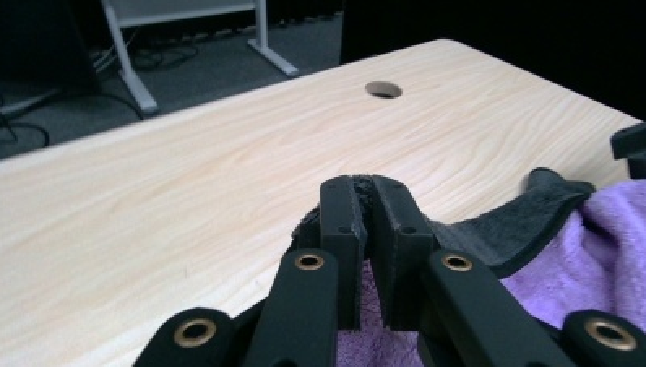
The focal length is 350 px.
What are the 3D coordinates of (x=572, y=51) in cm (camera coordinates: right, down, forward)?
(56.9, -30.2, 78.5)

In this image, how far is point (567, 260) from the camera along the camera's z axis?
251mm

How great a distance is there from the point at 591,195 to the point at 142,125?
0.424 m

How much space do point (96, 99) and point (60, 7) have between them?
1.751 ft

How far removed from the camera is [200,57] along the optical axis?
6.791 feet

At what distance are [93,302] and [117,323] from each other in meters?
0.025

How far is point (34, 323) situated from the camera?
22.2cm

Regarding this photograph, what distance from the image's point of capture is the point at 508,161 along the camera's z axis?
376 millimetres

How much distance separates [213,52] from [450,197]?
6.962 ft

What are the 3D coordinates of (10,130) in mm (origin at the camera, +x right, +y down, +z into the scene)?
(-1290, -218, 1468)

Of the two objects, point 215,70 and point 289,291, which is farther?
point 215,70

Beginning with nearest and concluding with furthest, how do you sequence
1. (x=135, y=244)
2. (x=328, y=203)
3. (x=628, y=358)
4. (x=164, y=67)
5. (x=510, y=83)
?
(x=628, y=358) → (x=328, y=203) → (x=135, y=244) → (x=510, y=83) → (x=164, y=67)

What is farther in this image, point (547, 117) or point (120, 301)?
point (547, 117)

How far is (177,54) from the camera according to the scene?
208.5 cm

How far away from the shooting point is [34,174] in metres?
0.318

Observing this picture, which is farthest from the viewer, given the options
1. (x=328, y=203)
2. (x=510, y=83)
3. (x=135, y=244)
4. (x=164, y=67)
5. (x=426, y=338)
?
(x=164, y=67)

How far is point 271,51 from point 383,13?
3.296 feet

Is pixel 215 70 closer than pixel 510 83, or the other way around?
pixel 510 83

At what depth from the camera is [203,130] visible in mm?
381

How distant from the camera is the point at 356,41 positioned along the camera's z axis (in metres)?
1.473

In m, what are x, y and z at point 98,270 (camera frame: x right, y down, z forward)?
(-0.160, 0.062, 0.252)

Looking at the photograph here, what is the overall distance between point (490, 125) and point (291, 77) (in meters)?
1.645

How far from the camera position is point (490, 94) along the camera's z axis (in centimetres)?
48.4
